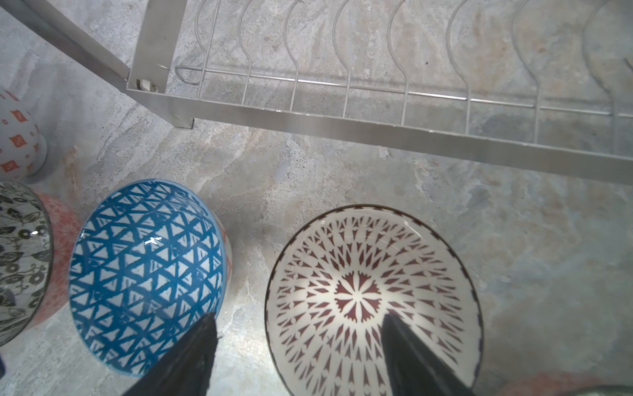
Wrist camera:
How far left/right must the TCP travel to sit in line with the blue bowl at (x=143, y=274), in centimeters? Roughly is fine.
That's 13 cm to the left.
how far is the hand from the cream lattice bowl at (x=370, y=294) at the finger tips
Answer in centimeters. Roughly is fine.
About 9 cm.
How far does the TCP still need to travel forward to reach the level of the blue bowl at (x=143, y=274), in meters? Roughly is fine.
Estimated 0.08 m.
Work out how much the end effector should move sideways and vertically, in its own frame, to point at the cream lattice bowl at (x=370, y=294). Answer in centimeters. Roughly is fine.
You'd move 6 cm to the right and 5 cm down.
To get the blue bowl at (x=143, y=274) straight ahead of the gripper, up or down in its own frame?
In the gripper frame, pointing straight at the blue bowl at (x=143, y=274) requires the gripper to move down.
